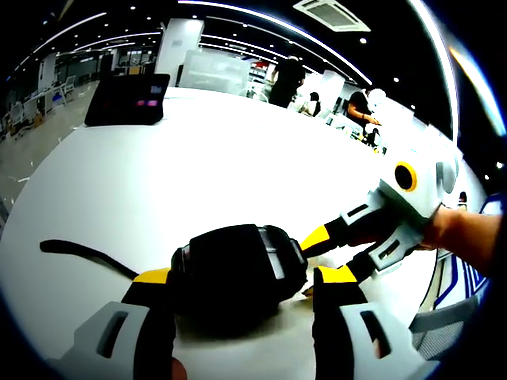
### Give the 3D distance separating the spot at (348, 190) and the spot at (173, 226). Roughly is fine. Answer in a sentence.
Between the spot at (348, 190) and the spot at (173, 226), the distance is 39 centimetres.

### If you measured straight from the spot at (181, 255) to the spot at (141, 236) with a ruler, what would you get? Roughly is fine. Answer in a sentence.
The real-world distance between the spot at (181, 255) and the spot at (141, 236) is approximately 10 centimetres.

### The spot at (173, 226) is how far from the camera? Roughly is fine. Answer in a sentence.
The camera is separated from the spot at (173, 226) by 17 centimetres.

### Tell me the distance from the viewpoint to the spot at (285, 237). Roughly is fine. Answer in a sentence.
Relative to the camera, the spot at (285, 237) sits at a depth of 9 centimetres.

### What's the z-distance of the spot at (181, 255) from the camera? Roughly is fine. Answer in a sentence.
The depth of the spot at (181, 255) is 8 centimetres.

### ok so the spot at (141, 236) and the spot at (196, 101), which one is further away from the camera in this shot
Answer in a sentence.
Comparing the spot at (196, 101) and the spot at (141, 236), the more distant object is the spot at (196, 101).

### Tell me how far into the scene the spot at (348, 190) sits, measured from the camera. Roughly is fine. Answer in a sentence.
The distance between the lens and the spot at (348, 190) is 37 centimetres.

